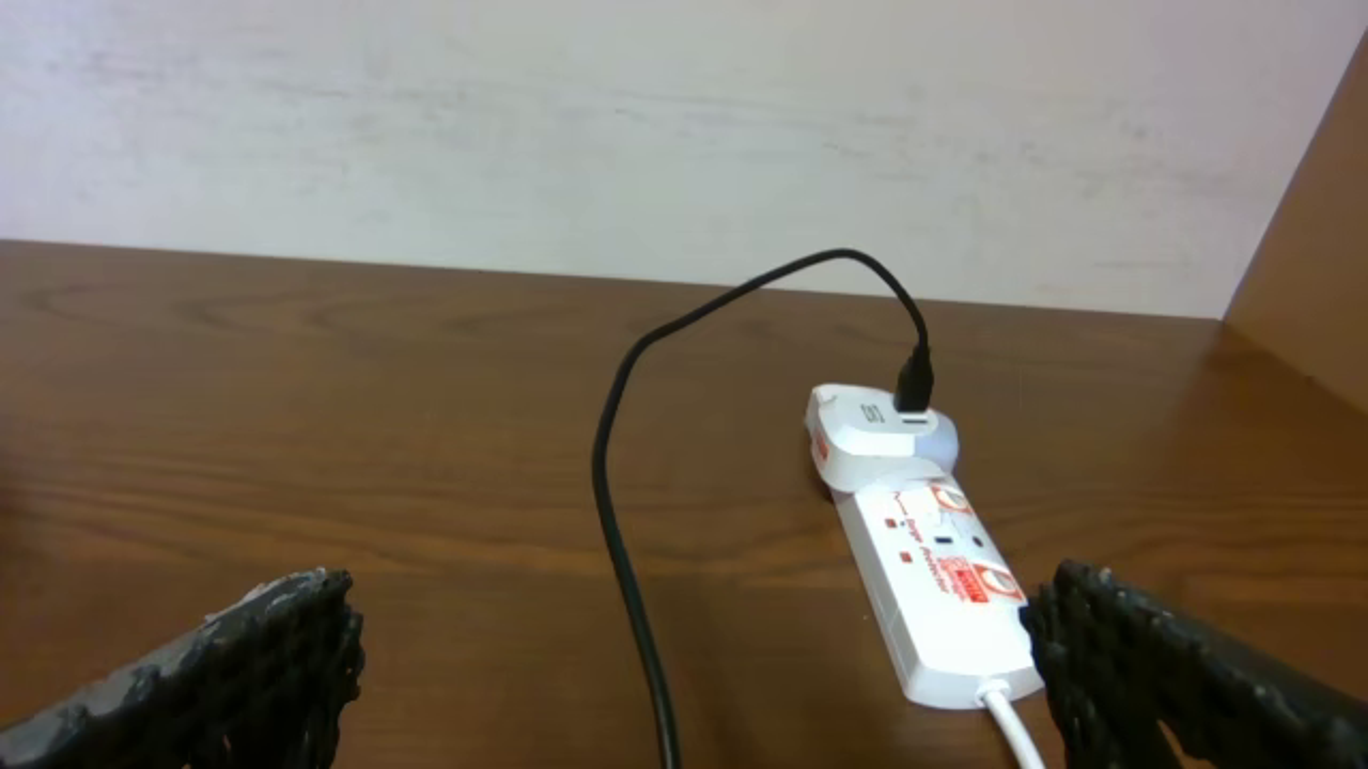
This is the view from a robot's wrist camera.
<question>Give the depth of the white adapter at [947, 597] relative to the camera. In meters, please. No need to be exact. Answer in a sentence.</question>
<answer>In this image, the depth of the white adapter at [947, 597] is roughly 0.30 meters.</answer>
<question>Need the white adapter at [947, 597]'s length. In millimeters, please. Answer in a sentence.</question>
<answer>Tip to tip, the white adapter at [947, 597] measures about 163 millimeters.</answer>
